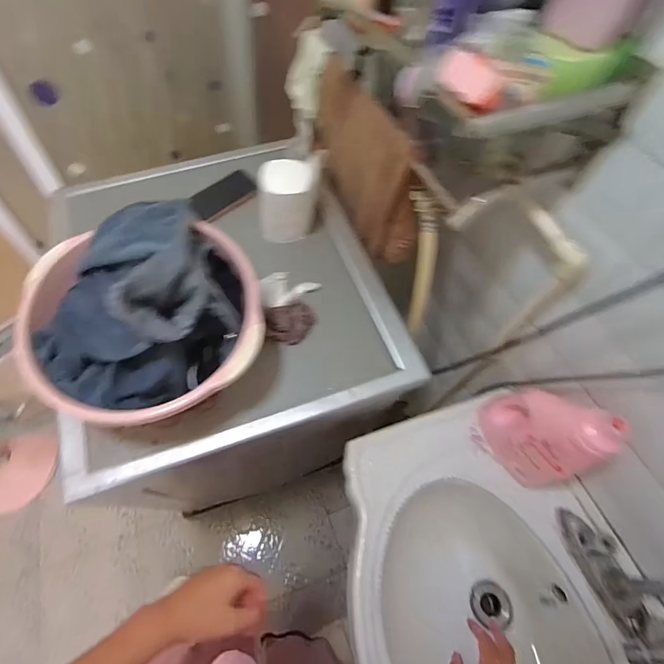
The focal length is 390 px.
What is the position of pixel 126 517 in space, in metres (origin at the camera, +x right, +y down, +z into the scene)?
(-0.684, 0.601, 1.277)

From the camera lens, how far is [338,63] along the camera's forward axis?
0.65 m

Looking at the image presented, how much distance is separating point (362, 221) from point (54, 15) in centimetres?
74.8

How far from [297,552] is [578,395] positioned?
104.6 centimetres

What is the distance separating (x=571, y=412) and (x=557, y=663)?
0.40 m

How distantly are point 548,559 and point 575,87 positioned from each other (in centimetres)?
67.0

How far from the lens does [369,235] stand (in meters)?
0.72

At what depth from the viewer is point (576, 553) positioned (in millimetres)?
690

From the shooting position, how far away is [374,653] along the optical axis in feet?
1.95

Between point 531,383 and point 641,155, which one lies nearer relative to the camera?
point 641,155

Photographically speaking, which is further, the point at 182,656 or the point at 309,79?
the point at 309,79

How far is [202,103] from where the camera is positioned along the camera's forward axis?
91.1cm

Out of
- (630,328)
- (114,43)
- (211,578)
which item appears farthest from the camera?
(114,43)

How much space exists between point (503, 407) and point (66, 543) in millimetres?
1349

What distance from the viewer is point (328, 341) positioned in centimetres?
69.1

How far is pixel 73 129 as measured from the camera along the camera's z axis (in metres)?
0.81

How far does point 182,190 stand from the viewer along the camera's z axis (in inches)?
28.24

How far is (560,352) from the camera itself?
26.64 inches

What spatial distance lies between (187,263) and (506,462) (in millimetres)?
602

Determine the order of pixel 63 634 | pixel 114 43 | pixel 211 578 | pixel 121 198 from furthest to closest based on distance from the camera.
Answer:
pixel 63 634, pixel 114 43, pixel 121 198, pixel 211 578

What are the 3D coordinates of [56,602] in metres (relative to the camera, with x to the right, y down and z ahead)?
(-0.833, 0.803, 1.162)

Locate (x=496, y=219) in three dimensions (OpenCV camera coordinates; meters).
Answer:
(0.274, -0.198, 0.694)

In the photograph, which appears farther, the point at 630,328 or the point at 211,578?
the point at 630,328
